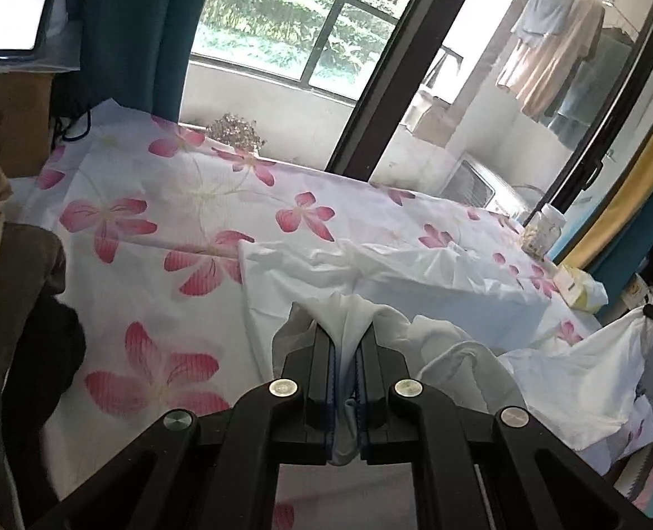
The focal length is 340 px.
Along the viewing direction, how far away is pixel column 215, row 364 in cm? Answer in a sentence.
The camera sees pixel column 215, row 364 at a depth of 24.9 centimetres.
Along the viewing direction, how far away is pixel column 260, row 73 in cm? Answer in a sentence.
The camera sees pixel column 260, row 73 at a depth of 170.2 centimetres.
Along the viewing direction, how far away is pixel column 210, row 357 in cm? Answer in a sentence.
The camera sees pixel column 210, row 357 at a depth of 25.2 centimetres.
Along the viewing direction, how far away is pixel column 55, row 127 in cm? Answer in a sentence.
The camera sees pixel column 55, row 127 at a depth of 29.2 centimetres.
